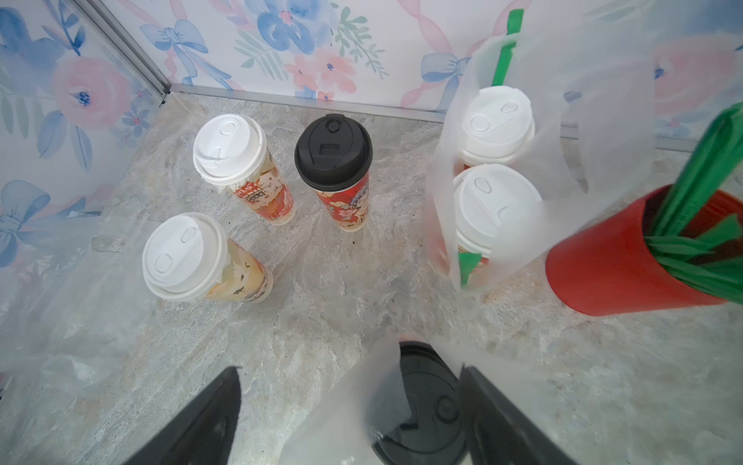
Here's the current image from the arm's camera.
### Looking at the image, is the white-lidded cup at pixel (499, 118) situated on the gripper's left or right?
right

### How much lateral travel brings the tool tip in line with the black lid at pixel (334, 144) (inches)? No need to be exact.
left 1 in

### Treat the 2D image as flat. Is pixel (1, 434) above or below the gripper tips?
below

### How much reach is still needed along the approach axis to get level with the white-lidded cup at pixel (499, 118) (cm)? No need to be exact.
23 cm

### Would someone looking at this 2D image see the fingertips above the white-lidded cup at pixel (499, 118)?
no

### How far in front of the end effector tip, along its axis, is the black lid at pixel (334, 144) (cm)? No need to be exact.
23 cm

